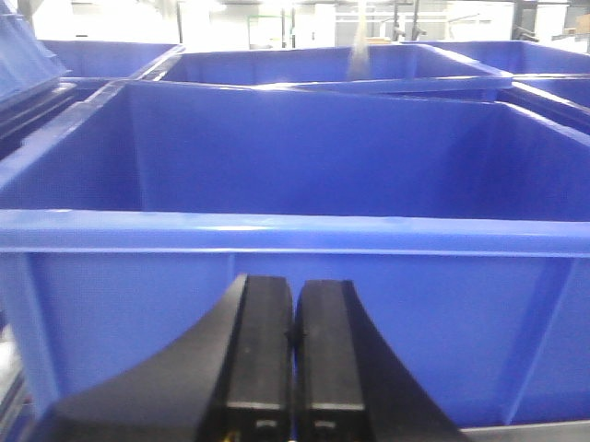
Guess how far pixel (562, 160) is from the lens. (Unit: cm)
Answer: 44.7 centimetres
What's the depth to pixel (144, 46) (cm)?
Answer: 106.7 centimetres
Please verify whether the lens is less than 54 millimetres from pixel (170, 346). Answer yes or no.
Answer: no
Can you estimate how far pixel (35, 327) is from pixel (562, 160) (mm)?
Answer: 464 millimetres
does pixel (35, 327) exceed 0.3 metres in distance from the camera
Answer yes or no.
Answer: no
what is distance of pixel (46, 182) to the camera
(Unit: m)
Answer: 0.304 metres
